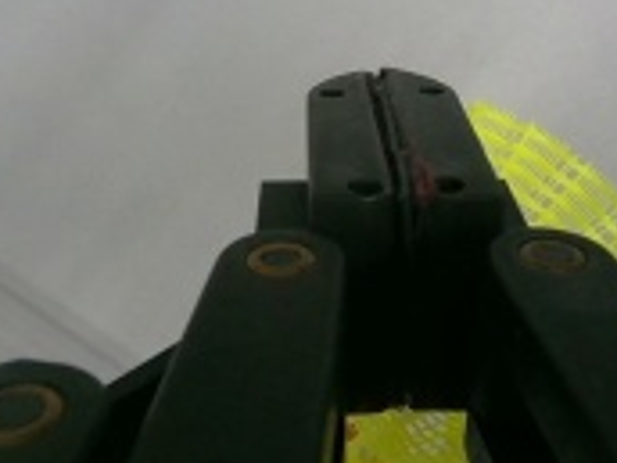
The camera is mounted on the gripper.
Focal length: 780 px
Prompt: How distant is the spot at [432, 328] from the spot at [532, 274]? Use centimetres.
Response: 1.7

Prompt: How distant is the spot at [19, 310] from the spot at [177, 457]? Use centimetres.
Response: 17.0

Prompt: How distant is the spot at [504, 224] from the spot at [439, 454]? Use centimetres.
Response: 4.2

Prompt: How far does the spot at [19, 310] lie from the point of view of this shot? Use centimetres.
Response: 21.3

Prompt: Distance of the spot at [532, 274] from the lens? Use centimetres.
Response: 7.7

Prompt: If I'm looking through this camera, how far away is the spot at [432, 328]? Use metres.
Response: 0.090

